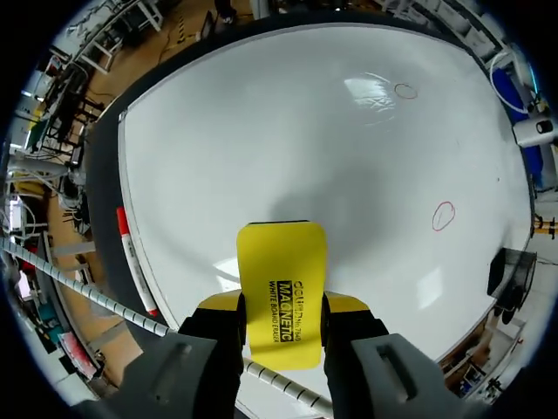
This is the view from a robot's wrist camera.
Q1. distance the spot at (216, 199) and the eraser at (281, 258)
Answer in centimeters. Don't use digits.
A1. ten centimetres

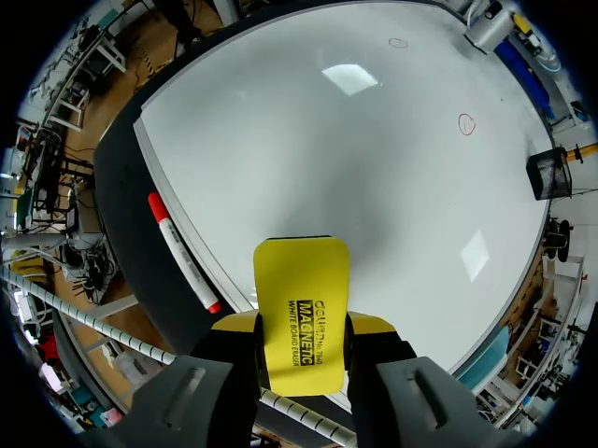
Q2. distance the eraser at (301, 280) and the spot at (282, 319)
Answer in centimeters. Don't use digits.
A2. two centimetres

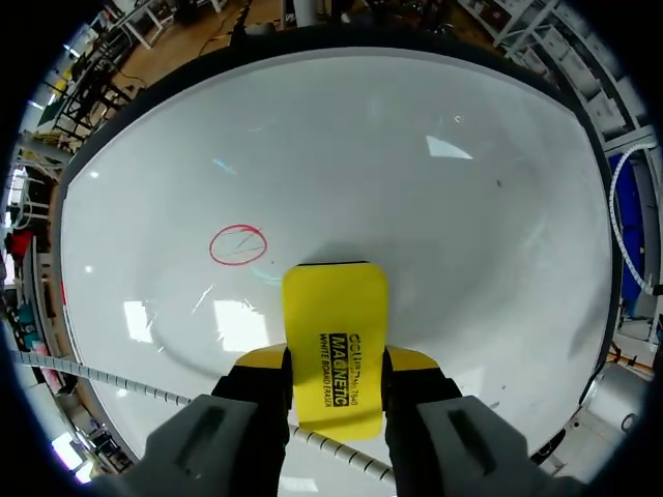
Q3. distance the yellow eraser at (333, 304) and the spot at (337, 205)
Answer in centimeters. Don't use digits.
A3. six centimetres

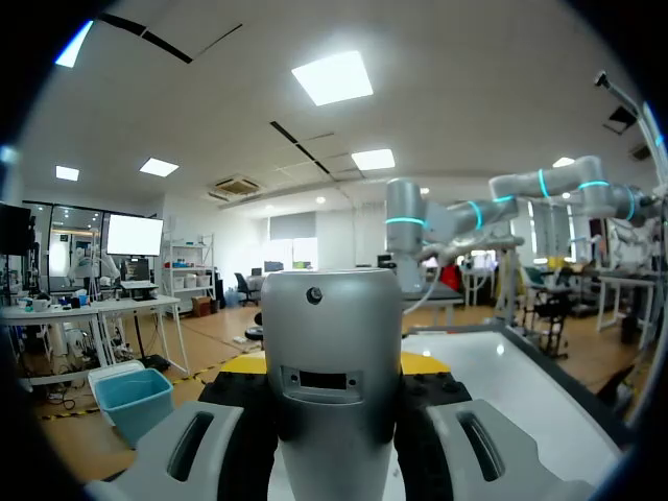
Q4. distance the spot at (368, 301) and the spot at (425, 188)
Answer in centimeters. Don't use digits.
A4. four hundred sixty-four centimetres

